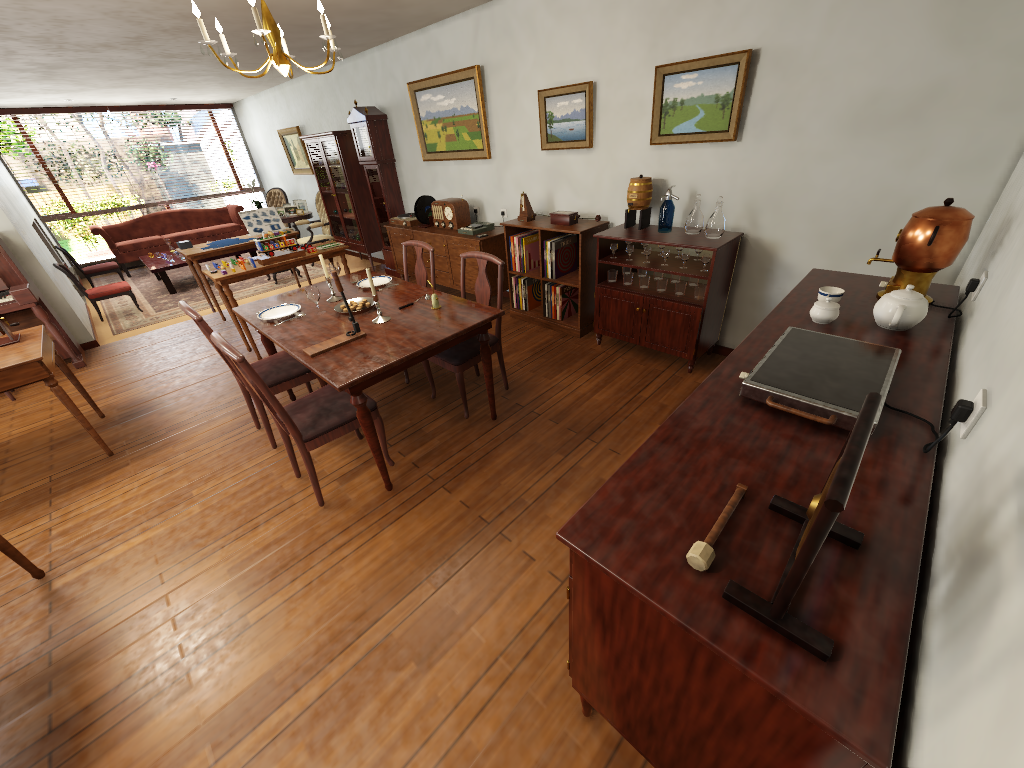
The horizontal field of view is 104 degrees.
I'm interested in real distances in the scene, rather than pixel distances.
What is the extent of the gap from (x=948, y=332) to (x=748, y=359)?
72.9 centimetres

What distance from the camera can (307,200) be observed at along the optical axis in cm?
726.4

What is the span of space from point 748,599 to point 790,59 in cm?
282.0

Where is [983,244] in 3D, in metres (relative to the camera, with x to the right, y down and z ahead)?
(2.044, -0.605, 1.722)

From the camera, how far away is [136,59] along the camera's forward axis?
3.942m

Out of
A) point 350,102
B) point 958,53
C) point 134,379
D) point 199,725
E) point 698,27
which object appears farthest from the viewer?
point 350,102

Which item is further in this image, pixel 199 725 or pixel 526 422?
pixel 526 422

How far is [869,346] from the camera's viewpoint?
1220 mm

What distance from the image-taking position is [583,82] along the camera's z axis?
289.6 cm

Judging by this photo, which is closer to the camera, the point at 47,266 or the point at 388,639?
the point at 388,639

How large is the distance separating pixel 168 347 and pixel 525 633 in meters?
4.655

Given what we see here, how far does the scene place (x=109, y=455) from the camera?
2.629 m

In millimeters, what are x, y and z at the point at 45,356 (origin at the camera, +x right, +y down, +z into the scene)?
(-2791, -165, 2377)

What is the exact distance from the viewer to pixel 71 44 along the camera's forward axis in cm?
329.4

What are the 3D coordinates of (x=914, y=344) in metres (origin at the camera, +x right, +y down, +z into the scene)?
(1.348, -0.132, 1.330)

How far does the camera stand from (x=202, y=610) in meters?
1.684

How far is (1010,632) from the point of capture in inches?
16.58

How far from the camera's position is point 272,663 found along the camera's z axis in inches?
58.55

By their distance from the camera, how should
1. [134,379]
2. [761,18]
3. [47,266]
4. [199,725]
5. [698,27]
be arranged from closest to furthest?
[199,725]
[761,18]
[698,27]
[134,379]
[47,266]

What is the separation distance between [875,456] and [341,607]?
1.875 metres

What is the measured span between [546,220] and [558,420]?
192.4 centimetres

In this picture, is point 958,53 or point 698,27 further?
point 698,27

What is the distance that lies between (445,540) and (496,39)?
3874 millimetres
